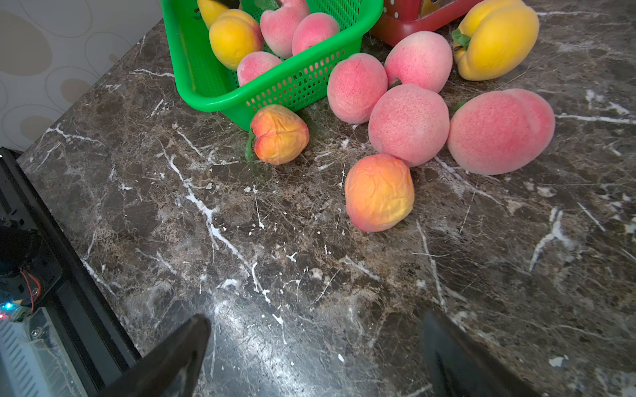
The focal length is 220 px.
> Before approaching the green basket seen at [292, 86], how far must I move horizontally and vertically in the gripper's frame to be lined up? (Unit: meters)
0.033 meters left / 0.079 meters up
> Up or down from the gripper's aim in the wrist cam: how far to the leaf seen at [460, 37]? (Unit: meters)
0.128 meters up
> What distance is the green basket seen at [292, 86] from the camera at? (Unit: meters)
0.284 meters
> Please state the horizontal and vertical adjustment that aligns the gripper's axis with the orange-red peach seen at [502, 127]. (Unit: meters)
0.160 meters right / 0.052 meters up
